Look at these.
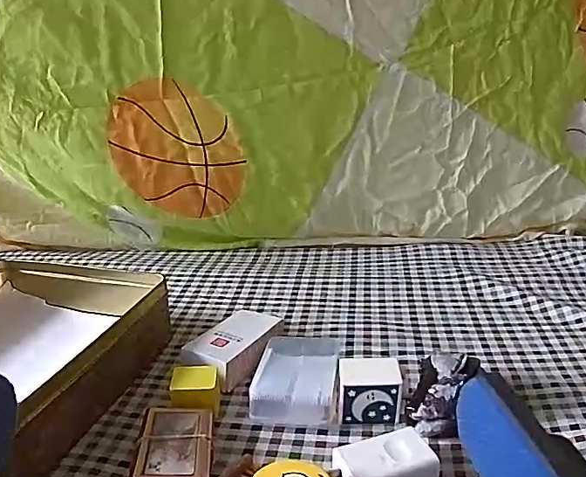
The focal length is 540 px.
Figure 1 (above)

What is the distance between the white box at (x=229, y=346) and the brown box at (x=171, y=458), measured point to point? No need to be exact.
About 115 mm
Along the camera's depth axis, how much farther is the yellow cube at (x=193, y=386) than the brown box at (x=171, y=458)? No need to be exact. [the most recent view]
About 58 mm
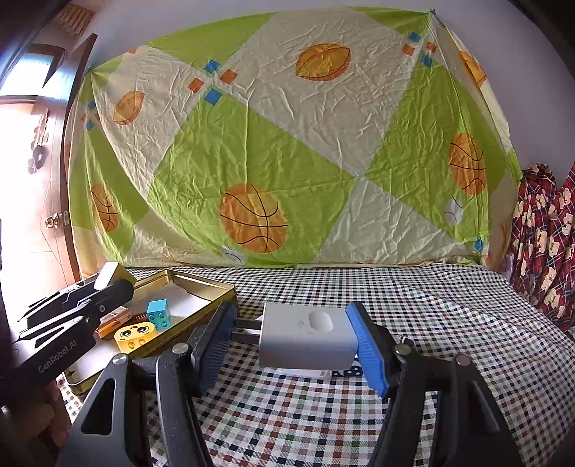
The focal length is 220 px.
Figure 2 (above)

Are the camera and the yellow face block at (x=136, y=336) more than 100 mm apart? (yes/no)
Yes
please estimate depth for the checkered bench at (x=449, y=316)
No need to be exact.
About 271 mm
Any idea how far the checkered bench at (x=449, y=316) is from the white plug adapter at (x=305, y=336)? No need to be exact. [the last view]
About 309 mm
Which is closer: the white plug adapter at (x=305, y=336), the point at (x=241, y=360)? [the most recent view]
The white plug adapter at (x=305, y=336)
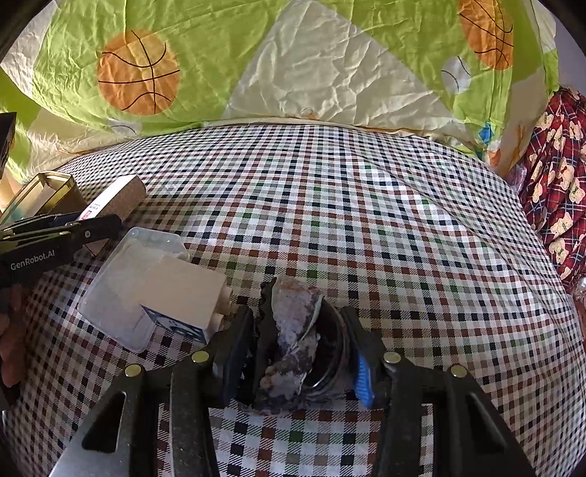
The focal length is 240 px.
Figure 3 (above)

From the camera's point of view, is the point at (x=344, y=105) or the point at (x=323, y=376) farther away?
The point at (x=344, y=105)
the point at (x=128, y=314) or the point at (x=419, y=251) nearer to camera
The point at (x=128, y=314)
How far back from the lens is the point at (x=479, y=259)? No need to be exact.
About 160 mm
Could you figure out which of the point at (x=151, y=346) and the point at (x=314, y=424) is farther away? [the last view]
The point at (x=151, y=346)
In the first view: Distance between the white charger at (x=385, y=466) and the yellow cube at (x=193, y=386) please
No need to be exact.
About 134 mm
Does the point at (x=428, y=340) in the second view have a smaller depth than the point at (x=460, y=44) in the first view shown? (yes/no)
Yes
